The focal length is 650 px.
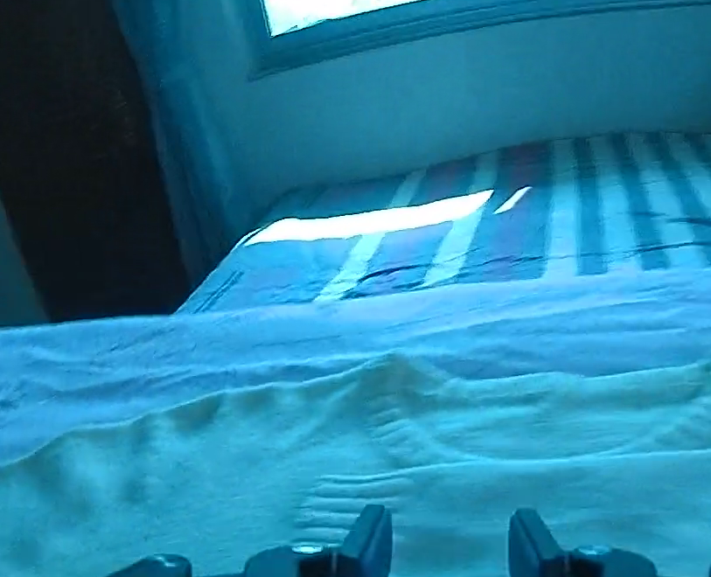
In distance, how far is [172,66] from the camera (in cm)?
181.3

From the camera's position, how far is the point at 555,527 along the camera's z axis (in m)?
0.210

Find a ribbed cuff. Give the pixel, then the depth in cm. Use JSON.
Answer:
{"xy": [338, 500], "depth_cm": 25.7}

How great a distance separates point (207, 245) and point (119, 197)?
17.11 inches

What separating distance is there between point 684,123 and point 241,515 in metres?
1.741

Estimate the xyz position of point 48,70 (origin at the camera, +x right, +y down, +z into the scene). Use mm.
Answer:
(-1085, -778, 2027)

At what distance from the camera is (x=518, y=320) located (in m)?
0.340

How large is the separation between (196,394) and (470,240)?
3.119 ft

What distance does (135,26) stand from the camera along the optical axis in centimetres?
176.6

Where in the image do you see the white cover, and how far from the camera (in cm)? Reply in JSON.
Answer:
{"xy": [118, 342], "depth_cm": 47.1}

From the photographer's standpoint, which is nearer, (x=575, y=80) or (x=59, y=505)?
(x=59, y=505)

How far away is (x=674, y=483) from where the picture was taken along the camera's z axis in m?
0.210

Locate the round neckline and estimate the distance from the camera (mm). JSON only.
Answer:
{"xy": [582, 432], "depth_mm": 251}

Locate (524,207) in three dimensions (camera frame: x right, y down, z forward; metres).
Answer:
(0.355, -0.177, 1.362)

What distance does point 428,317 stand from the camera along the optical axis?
37.3 cm

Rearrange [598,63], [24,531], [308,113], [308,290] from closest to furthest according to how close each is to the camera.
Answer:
1. [24,531]
2. [308,290]
3. [598,63]
4. [308,113]

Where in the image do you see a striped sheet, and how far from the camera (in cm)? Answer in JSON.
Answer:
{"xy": [599, 205], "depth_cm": 127.1}

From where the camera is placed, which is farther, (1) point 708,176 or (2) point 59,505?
(1) point 708,176

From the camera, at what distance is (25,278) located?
96.98 inches

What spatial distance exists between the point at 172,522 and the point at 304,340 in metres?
0.147

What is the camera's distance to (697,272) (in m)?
0.344
